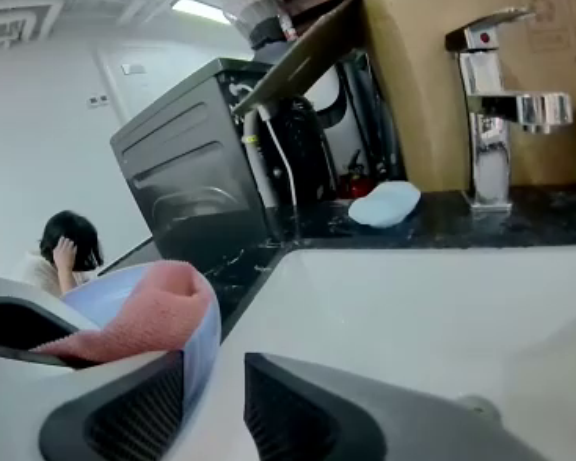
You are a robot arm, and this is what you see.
**How much extra depth does pixel [212, 36] have over pixel [195, 290]? (Unit: inches) Answer in JSON.**
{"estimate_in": 110}

**Along the viewing direction, how far away is pixel [283, 123]? (Unit: inches) Answer in JSON.**
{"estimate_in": 25}

**How far away from the viewer does pixel [266, 226] sit? (Unit: inches) Answer in JSON.**
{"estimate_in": 13}

**Depth of pixel [77, 141] from the viewer? (Unit: inches) Answer in JSON.**
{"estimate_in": 54}

**How far from the camera would you say pixel [255, 27] is? (Unit: inches) Answer in JSON.**
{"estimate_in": 45}

**What's the distance between pixel [283, 123] and pixel [11, 375]? (Unit: inches) Answer in JSON.**
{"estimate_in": 27}

**How far is pixel [266, 226] from pixel [255, 27]? (Unit: inches) Answer in JSON.**
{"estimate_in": 56}

**Pixel [77, 141] from pixel [212, 36], distance? (Unit: inches) Answer in JSON.**
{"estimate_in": 109}

